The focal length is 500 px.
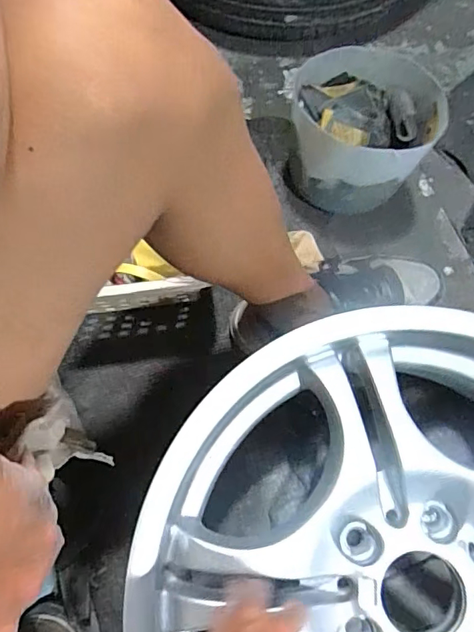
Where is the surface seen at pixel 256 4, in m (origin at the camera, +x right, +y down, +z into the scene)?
(0.026, -0.432, 0.688)

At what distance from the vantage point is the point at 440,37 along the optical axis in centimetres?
74.9

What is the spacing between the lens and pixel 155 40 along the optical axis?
0.209m

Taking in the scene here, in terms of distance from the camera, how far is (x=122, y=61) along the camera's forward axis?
20.0cm

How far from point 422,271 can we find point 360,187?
0.131m

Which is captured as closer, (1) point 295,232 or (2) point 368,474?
(2) point 368,474

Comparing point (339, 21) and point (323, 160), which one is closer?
point (323, 160)

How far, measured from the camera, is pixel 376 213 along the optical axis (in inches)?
26.43

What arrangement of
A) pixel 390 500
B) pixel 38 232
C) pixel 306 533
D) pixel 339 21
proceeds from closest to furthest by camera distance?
1. pixel 38 232
2. pixel 306 533
3. pixel 390 500
4. pixel 339 21

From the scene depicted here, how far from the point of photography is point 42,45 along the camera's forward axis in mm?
195

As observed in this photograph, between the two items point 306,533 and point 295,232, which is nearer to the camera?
point 306,533

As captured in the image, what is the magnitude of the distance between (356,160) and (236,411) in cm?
31.2

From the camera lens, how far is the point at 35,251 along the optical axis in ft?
0.792

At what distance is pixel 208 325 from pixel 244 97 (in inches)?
14.00

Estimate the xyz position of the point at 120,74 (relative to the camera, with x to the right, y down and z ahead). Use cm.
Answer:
(-4.7, -9.8, 20.0)

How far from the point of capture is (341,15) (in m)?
0.696

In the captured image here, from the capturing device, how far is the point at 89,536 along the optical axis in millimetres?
593

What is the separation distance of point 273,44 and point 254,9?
7.2cm

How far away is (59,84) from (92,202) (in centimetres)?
5.3

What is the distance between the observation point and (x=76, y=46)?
0.196 metres

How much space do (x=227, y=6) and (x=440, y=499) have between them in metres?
0.692

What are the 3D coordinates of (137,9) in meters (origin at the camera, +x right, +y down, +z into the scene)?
(-0.041, -0.126, 0.204)

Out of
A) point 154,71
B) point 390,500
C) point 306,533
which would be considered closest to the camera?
point 154,71
